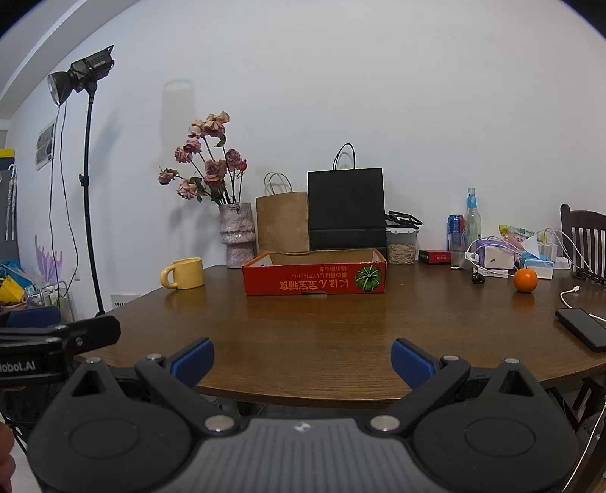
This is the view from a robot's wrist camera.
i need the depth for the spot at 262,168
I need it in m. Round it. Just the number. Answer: 1.04
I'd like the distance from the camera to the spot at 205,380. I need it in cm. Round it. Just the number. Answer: 31
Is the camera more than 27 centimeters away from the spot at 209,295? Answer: yes
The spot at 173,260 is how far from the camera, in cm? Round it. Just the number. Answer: 121
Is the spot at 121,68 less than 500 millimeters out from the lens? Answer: no
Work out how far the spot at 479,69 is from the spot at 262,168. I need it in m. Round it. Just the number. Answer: 1.02
